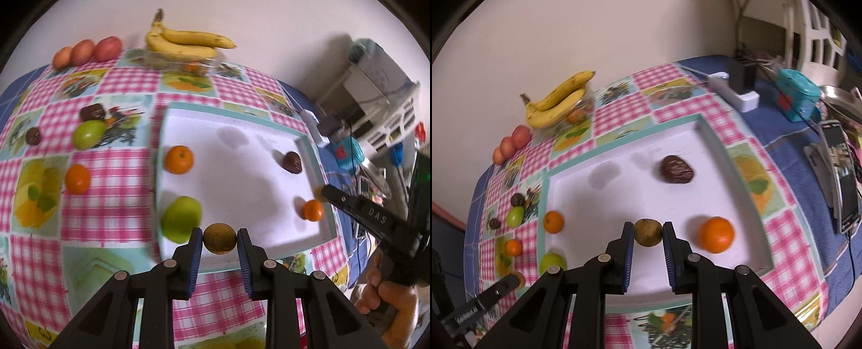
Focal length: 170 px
The camera is separated from the brown kiwi at [220, 238] by 4.6 in.
The depth of the surface at [277, 228] exceeds that of the surface at [89, 155] by 2.3 in.
The surface at [92, 117] lies at roughly 6.6 in from the camera.
From the lens, the surface at [206, 96] is about 11.1 in away.
